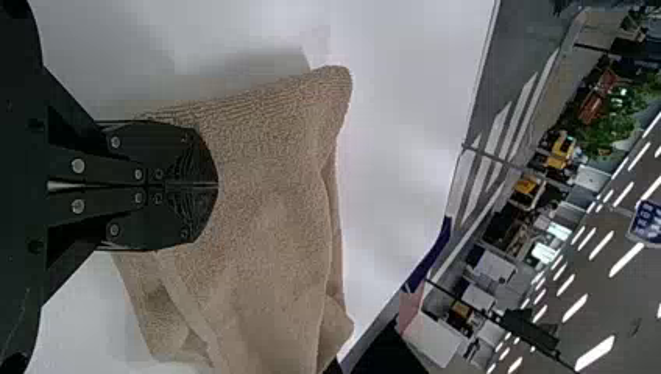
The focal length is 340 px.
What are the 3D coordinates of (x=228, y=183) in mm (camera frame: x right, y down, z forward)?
(-65, -2, 215)

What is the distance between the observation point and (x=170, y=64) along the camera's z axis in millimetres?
166

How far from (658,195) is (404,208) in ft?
28.164

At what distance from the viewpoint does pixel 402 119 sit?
38.7 cm

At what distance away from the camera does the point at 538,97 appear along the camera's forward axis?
5.363m

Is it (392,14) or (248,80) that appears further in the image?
(392,14)

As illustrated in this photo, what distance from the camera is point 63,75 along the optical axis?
13.6 cm

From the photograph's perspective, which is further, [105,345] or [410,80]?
[410,80]

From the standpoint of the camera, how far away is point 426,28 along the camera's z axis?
33.6 cm

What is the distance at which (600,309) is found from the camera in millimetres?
5445

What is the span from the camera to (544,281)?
7872 mm

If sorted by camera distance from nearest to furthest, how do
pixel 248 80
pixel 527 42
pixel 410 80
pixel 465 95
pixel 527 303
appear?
pixel 248 80, pixel 410 80, pixel 465 95, pixel 527 42, pixel 527 303

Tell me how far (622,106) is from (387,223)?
35.031ft

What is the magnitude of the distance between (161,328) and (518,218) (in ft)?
30.617

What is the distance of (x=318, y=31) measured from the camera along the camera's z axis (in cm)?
23.0

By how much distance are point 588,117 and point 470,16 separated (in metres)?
10.326

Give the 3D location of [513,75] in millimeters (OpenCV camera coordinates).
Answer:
(2067, -1244, 3786)

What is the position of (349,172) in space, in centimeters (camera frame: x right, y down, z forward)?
(2.0, -1.4, 34.9)

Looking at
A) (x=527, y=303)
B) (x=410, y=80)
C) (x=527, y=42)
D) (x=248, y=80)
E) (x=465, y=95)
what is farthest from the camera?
(x=527, y=303)

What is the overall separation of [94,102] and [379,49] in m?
0.221

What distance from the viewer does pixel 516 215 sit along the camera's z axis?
8.132 meters

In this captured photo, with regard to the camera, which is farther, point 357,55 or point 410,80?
point 410,80

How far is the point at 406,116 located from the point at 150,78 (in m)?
0.289
